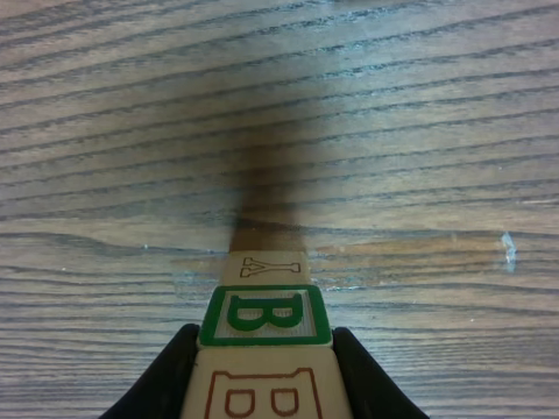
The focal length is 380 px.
- I wonder if the surface at (238,84) is further away from the camera than the surface at (476,370).
- no
- I wonder if the surface at (0,43) is further away from the camera than the surface at (7,332).
- no
- How far is the surface at (354,169) from me, looking through this camera in millimeters?
- 136mm
- From the camera's point of view, is the surface at (414,163) more than 200mm away?
- no
- If you measured straight from the surface at (282,36) to the surface at (476,370) with a ruler, what would you get in millimeters?
- 153mm
- Tell me the distance from the viewpoint to the surface at (282,36). Answer in millimeters.
- 125mm
- what is distance between the surface at (7,332) and the surface at (238,84)
Answer in millimeters.
- 137mm
